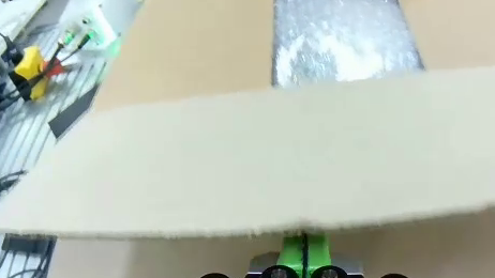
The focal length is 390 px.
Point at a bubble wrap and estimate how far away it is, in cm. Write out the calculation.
Pixel: (334, 35)
Edges: (275, 33), (404, 22)
Size in pixels = sqrt((404 - 275)^2 + (33 - 22)^2) = 129 px
Real size ≈ 9.4 cm
Distance from the camera = focal length * real size / size in pixels = 390 * 9.4 / 129 = 28.4 cm
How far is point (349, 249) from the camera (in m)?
0.262
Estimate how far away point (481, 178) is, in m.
0.116
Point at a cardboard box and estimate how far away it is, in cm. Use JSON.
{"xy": [466, 172], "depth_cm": 12.1}
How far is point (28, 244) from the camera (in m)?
0.442
